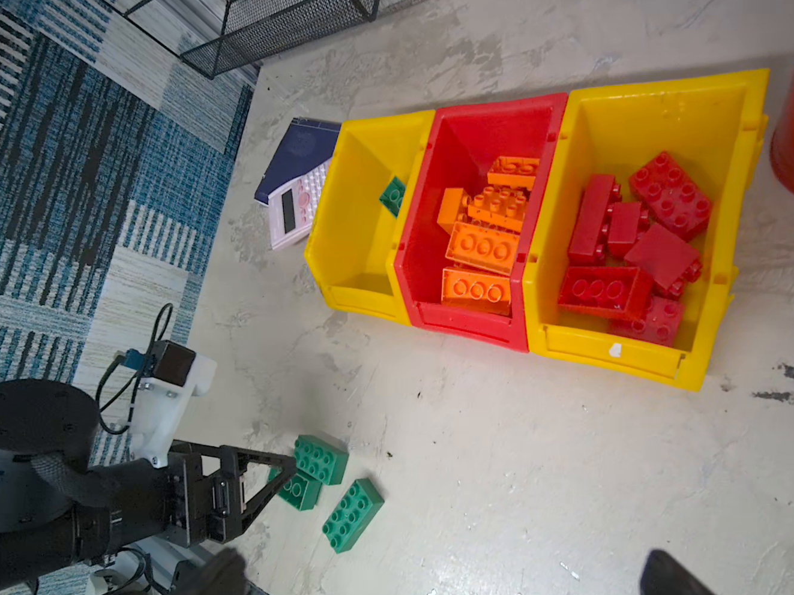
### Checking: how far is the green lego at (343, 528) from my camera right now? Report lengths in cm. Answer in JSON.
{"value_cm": 39.9}

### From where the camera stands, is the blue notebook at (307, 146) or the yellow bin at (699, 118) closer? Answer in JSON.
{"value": "yellow bin"}

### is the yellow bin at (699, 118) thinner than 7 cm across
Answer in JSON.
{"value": false}

